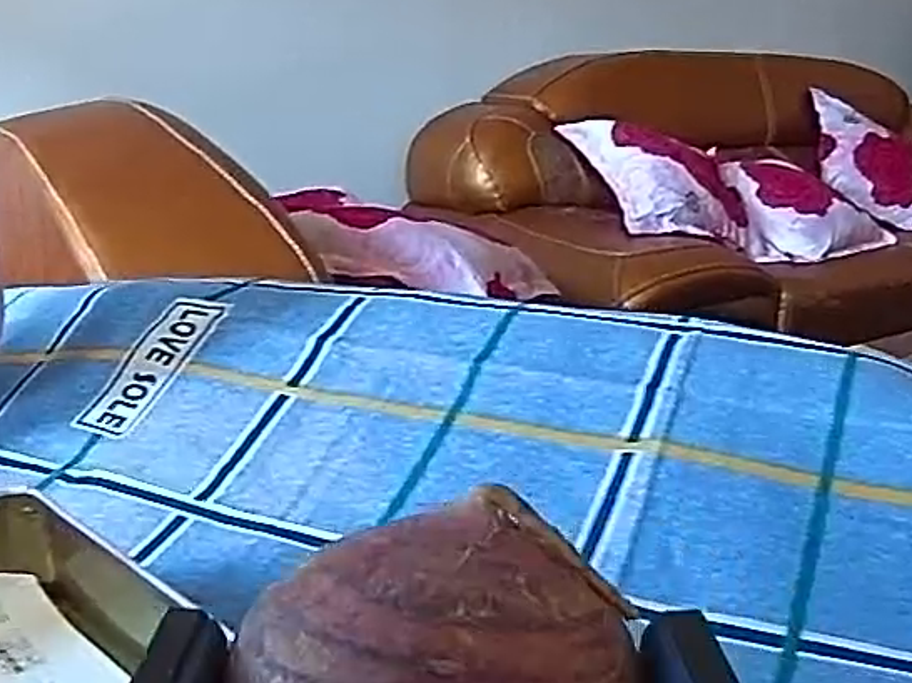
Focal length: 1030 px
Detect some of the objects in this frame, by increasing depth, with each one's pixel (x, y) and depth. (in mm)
- pink floral pillow: [351, 239], 1547 mm
- pink floral pillow: [660, 182], 2289 mm
- pink floral pillow: [792, 216], 2411 mm

